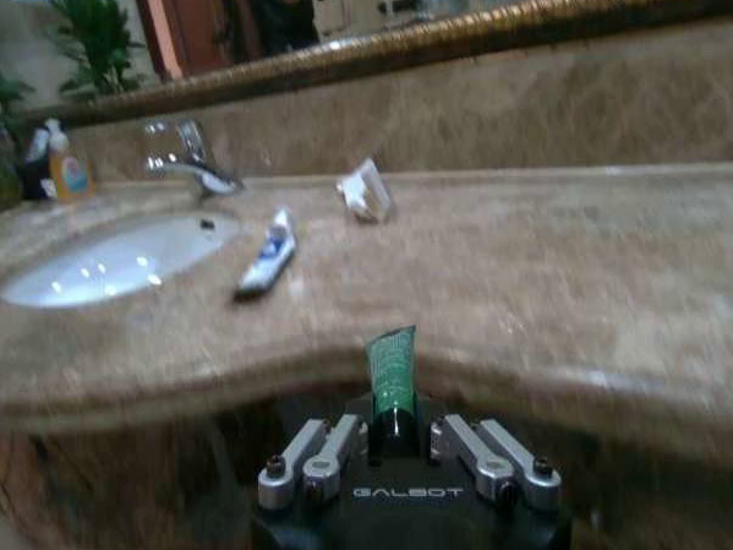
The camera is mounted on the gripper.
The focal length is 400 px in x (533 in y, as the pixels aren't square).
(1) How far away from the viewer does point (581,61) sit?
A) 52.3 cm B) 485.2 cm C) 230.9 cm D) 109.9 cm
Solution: A
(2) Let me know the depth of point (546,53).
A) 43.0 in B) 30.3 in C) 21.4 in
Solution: C
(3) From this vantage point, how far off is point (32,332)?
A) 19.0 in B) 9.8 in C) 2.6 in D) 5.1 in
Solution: A
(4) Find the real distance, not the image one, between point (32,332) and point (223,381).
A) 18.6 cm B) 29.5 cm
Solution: B
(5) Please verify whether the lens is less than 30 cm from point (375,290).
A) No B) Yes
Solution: A
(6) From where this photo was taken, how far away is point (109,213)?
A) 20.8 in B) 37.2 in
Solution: B
